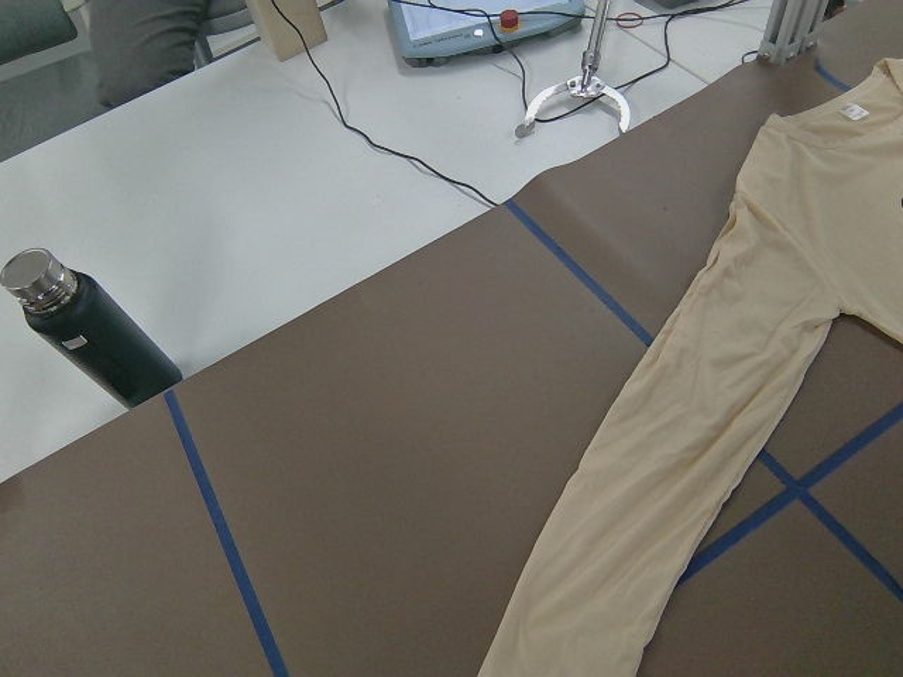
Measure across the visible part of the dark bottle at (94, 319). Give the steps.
Real size ≈ 6.9 cm
Endpoints: (61, 353), (114, 300)
Size in pixels = sqrt((114 - 61)^2 + (353 - 300)^2) = 75 px
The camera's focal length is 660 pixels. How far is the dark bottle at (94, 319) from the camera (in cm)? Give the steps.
Distance from the camera = focal length * real size / size in pixels = 660 * 6.9 / 75 = 60.7 cm
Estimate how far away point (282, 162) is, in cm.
97.0
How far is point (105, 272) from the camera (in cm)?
89.5
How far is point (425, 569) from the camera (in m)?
0.514
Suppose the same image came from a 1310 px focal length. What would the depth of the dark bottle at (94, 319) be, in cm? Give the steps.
Distance from the camera = focal length * real size / size in pixels = 1310 * 6.9 / 75 = 120.5 cm
